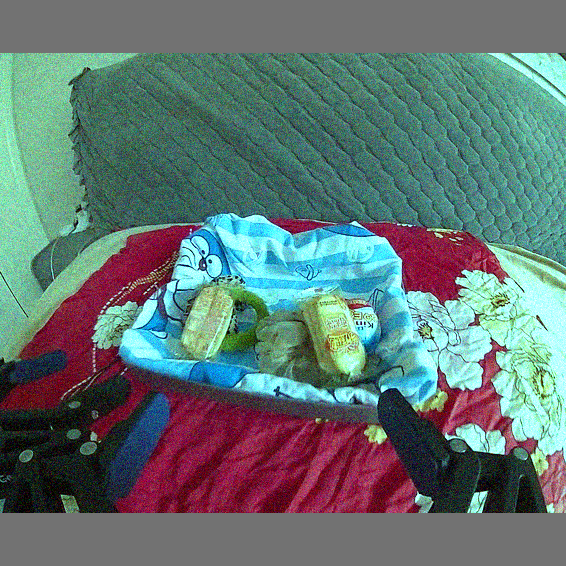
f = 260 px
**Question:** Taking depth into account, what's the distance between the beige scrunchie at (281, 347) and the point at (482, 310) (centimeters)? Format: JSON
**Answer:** {"answer_cm": 28.3}

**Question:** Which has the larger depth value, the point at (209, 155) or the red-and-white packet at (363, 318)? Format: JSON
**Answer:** {"answer": "point at (209, 155)"}

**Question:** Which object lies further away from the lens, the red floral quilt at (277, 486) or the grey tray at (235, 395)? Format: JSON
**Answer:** {"answer": "grey tray"}

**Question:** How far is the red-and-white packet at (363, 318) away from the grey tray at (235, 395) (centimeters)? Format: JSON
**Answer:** {"answer_cm": 14.5}

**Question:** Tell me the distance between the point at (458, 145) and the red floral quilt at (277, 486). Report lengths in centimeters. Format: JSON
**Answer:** {"answer_cm": 71.2}

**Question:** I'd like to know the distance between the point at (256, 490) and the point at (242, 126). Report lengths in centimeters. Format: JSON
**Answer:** {"answer_cm": 64.3}

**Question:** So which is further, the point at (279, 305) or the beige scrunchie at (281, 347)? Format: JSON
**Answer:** {"answer": "point at (279, 305)"}

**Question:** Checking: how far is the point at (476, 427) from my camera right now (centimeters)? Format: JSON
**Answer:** {"answer_cm": 16.4}

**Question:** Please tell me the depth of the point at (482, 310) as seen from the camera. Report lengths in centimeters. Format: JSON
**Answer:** {"answer_cm": 28.0}

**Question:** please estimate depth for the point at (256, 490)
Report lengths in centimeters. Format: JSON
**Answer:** {"answer_cm": 16.1}

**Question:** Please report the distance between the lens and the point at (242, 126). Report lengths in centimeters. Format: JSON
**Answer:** {"answer_cm": 51.4}

